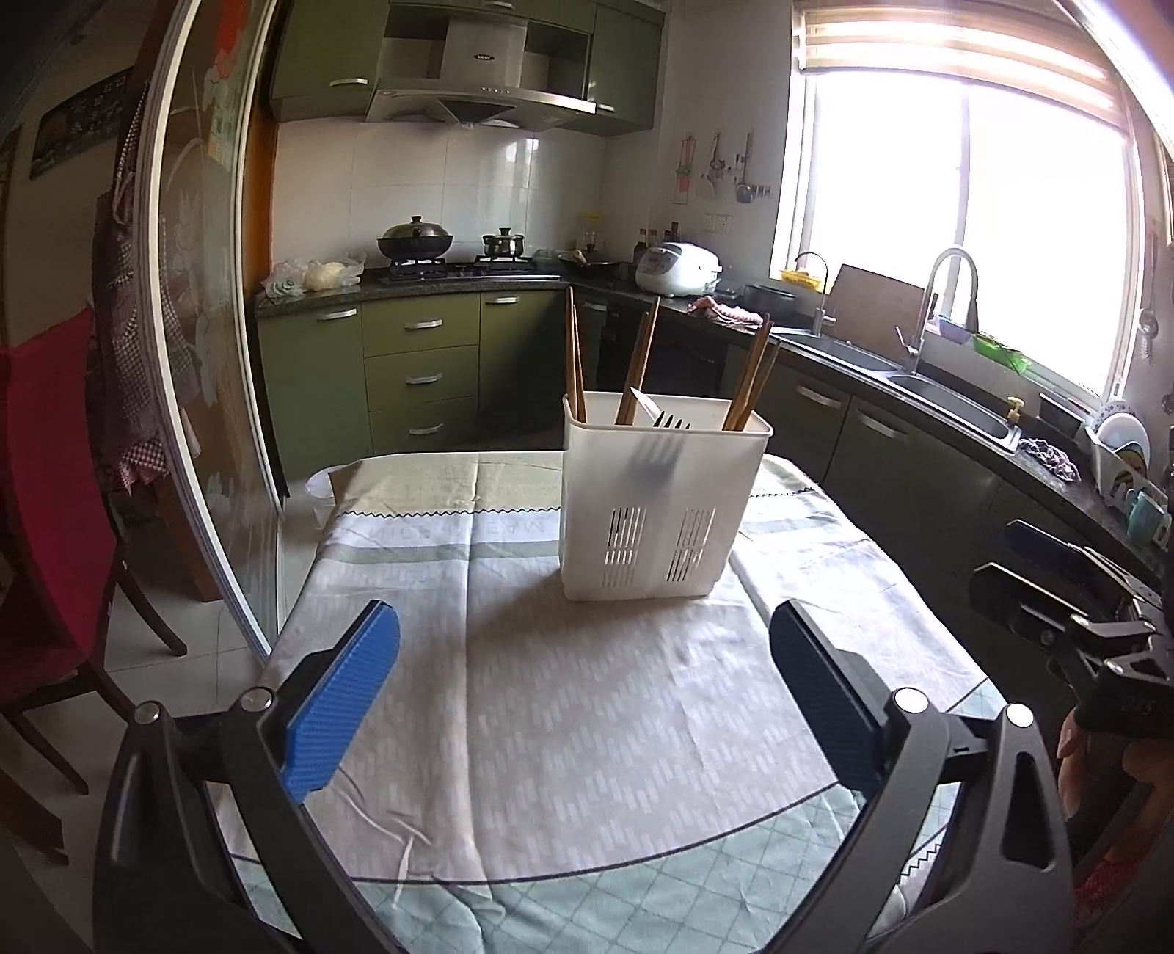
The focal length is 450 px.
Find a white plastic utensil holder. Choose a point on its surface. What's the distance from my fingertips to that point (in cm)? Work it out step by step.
Where the fingertips would meet: pixel (582, 599), depth ~ 13.1 cm
White plastic utensil holder: pixel (654, 514), depth ~ 31.7 cm
Forward = object depth - fingertip depth = 31.7 - 13.1 = 18.6 cm
Right of the fingertips ~ 5.1 cm
Down from the fingertips ~ -1.1 cm
Straight-line distance = sqrt(forward**2 + right**2 + down**2) = sqrt(18.6**2 + 5.1**2 + (-1.1)**2) = 19.3 cm
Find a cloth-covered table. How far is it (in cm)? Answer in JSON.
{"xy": [514, 705], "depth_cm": 27.1}
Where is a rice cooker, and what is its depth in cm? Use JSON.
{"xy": [676, 268], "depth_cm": 149.8}
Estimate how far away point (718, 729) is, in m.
0.262
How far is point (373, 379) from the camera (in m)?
1.570
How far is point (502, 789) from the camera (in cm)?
21.7
